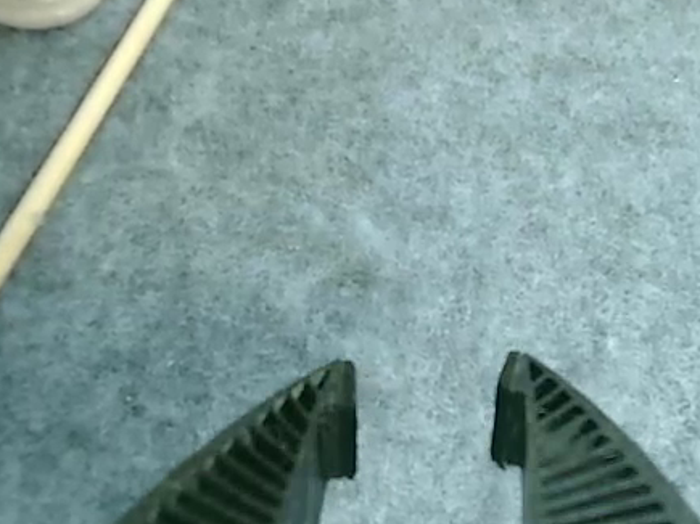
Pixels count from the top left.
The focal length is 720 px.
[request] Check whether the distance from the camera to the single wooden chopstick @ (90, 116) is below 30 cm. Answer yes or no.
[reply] yes
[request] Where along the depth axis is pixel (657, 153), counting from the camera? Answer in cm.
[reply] 19.7 cm
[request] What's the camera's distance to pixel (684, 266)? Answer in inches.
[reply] 7.3 in
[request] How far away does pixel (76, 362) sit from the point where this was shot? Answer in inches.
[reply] 6.4 in
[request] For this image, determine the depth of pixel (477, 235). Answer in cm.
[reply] 18.2 cm
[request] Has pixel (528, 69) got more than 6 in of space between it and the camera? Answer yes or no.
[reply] yes
